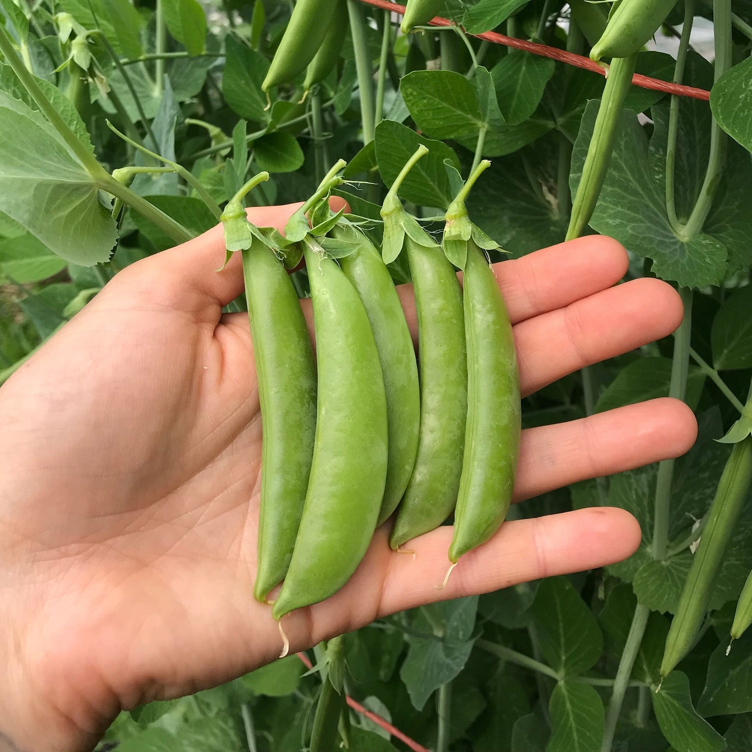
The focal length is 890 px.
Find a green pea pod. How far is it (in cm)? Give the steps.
Location: (338, 442)
Edge pixels: (323, 598), (335, 262)
Size in the image = sqrt((335 - 323)**2 + (598 - 262)**2) = 336 px
Physical size ~ 7.3 cm
Distance from the camera = focal length * physical size / size in the image = 890 * 7.3 / 336 = 19.3 cm
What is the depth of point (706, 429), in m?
0.23
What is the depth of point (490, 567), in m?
0.21
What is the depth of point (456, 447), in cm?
20.4
